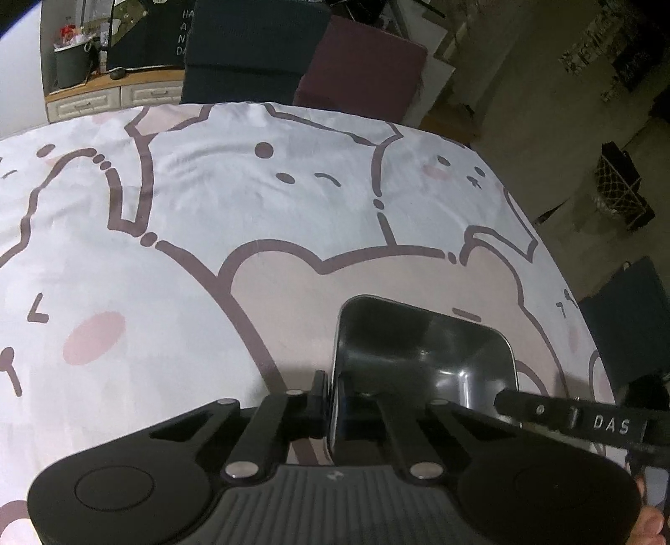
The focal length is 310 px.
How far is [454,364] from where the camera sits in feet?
0.714

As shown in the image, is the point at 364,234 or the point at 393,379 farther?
the point at 364,234

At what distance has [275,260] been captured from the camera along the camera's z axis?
235mm

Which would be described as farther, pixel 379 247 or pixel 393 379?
pixel 379 247

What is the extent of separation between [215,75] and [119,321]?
3.034 ft

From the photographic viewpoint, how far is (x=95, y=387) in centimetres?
14.6

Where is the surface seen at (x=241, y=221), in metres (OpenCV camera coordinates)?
(-0.076, -0.070, 0.243)

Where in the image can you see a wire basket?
(620, 189)

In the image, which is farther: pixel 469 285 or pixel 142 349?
pixel 469 285

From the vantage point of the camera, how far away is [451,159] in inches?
17.21

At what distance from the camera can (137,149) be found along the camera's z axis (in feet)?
0.791

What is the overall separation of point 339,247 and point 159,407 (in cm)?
18.6

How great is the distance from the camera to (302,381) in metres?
0.198

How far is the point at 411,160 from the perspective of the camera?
383 millimetres

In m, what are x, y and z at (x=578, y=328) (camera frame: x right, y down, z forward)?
(0.355, 0.032, 0.352)

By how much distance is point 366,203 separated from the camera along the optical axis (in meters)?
0.305

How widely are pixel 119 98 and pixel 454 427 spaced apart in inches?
82.35

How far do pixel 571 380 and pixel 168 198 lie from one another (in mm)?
473

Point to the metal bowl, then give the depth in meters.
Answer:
(423,356), 0.216 meters
